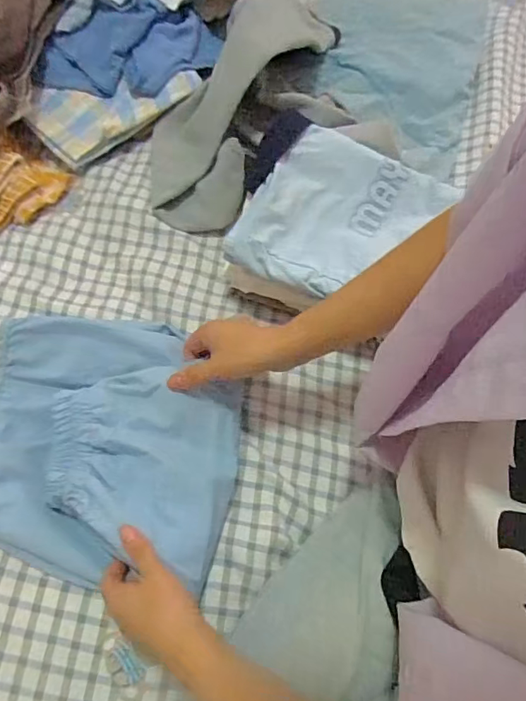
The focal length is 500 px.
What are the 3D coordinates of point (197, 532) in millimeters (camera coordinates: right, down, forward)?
(-53, 148, 395)

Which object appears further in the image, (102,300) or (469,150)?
(469,150)

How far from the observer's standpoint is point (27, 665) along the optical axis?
0.372 meters

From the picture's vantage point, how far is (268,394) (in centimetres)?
49.5

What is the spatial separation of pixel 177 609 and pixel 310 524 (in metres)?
0.165

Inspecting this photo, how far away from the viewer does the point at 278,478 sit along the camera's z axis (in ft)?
1.481

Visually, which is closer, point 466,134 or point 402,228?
point 402,228

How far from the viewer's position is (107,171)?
61.1 cm

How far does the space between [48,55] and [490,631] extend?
0.734m

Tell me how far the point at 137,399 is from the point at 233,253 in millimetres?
167

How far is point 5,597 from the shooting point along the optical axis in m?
0.390

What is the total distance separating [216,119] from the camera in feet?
1.967

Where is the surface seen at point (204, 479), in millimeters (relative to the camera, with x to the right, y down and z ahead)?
(-50, 110, 416)

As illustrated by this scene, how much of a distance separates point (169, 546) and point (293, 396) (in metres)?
0.188

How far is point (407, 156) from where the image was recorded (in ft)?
2.042

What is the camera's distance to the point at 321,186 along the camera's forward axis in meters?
0.518

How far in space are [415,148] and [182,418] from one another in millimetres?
440

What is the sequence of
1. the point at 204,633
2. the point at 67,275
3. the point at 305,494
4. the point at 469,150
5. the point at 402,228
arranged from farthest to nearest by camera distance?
the point at 469,150
the point at 67,275
the point at 402,228
the point at 305,494
the point at 204,633

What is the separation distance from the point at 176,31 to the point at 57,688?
2.356ft

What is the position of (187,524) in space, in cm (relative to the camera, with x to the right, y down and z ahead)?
(-6.1, 14.2, 39.6)

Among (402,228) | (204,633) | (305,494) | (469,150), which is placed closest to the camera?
(204,633)

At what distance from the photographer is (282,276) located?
18.85 inches

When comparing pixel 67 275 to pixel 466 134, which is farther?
pixel 466 134
